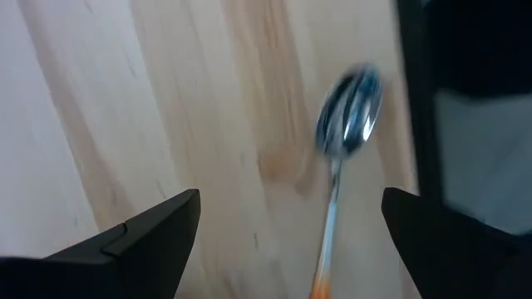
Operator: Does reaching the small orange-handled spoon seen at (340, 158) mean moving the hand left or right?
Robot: Should be right.
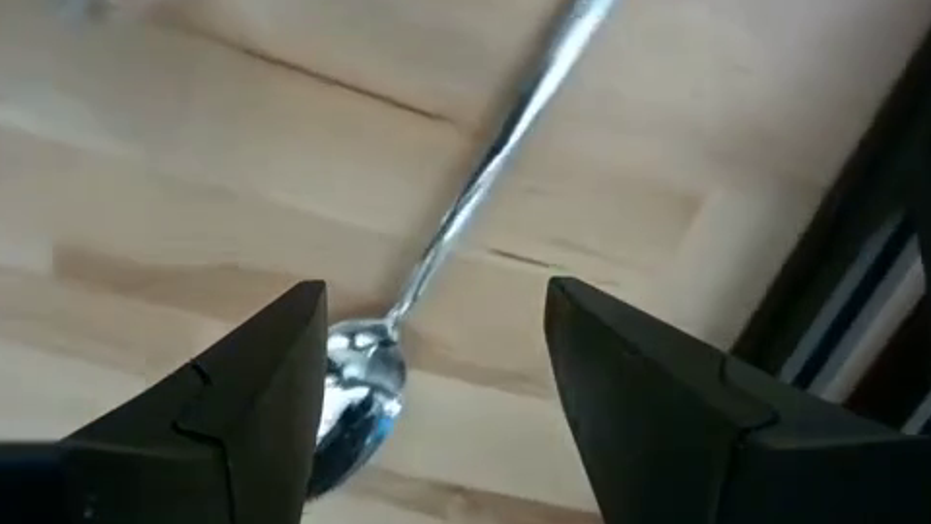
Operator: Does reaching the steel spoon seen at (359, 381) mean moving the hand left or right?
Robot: Should be left.
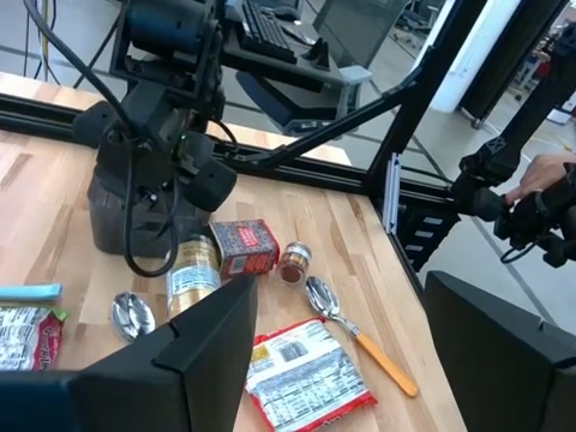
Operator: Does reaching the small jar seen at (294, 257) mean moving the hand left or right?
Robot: Should be left.
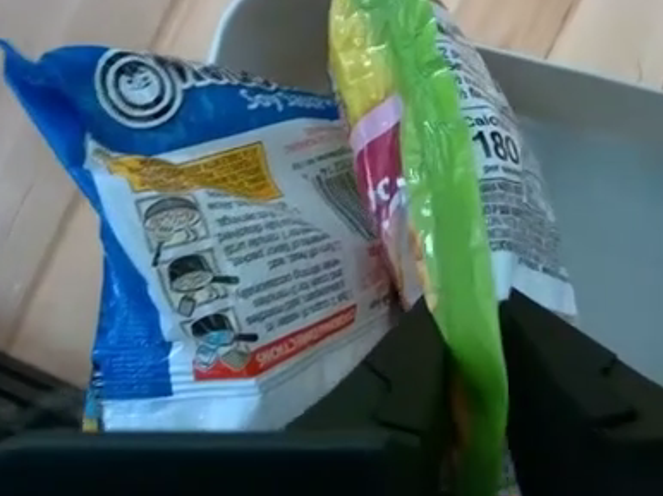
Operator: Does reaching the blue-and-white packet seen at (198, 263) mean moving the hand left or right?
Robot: Should be left.
